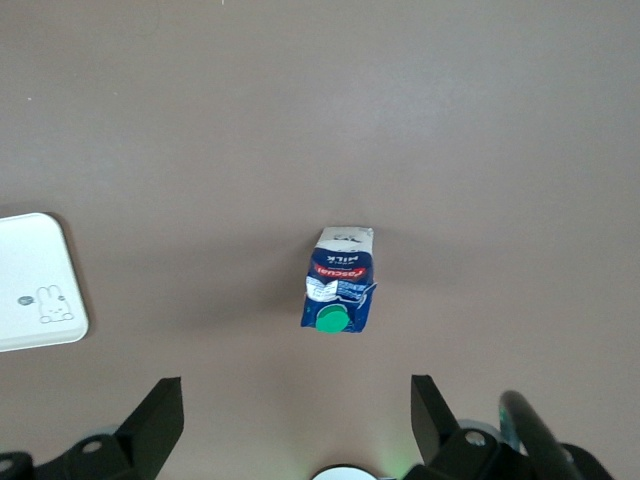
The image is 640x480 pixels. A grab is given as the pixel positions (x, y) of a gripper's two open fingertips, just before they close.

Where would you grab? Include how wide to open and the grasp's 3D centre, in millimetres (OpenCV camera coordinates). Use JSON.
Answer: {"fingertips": [[301, 288], [375, 300]], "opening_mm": 81, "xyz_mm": [18, 57, 422]}

